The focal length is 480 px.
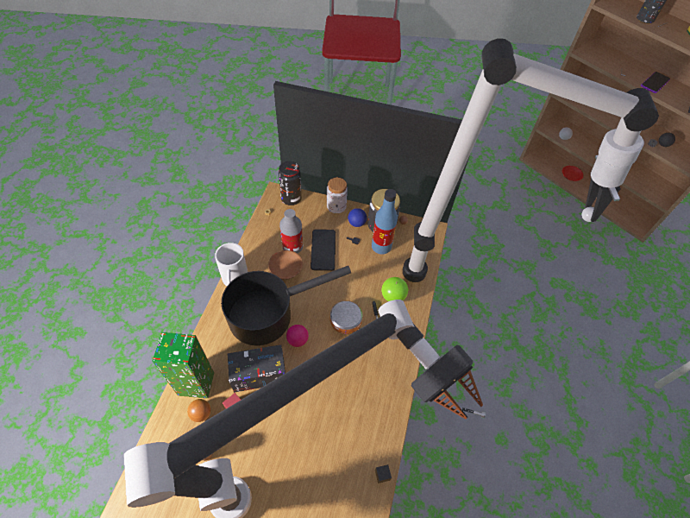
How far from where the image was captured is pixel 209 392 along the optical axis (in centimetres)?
116.3

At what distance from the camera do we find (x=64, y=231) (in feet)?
8.13

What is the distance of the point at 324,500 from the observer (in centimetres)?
104.5

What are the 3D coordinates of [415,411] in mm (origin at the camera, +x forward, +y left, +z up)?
(2025, -294, -637)

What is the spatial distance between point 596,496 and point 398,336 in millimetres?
1348

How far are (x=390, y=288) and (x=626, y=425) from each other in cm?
143.4

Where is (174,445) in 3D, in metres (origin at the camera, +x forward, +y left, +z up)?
(0.734, 0.258, -0.282)

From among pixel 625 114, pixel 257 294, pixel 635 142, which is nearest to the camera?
pixel 625 114

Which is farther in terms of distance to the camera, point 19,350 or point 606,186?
point 19,350

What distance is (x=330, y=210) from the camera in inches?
58.63

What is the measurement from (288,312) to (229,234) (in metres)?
1.39

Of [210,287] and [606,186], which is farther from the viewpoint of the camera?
[210,287]

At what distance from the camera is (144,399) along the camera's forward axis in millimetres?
2011

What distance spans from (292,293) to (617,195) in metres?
0.76

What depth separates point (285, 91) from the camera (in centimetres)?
142.1

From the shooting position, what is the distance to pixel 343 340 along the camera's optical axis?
39.72 inches

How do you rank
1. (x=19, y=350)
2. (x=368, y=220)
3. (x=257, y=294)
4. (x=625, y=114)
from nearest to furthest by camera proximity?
(x=625, y=114), (x=257, y=294), (x=368, y=220), (x=19, y=350)

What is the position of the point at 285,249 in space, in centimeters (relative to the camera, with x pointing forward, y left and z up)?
(139.6, 17.3, 2.9)

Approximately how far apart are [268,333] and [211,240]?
140.5 centimetres

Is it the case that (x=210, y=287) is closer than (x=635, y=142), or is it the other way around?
(x=635, y=142)

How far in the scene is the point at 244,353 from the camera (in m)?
1.15

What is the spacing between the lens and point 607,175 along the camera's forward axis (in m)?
0.98

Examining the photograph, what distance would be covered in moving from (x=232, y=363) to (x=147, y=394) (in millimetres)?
1097
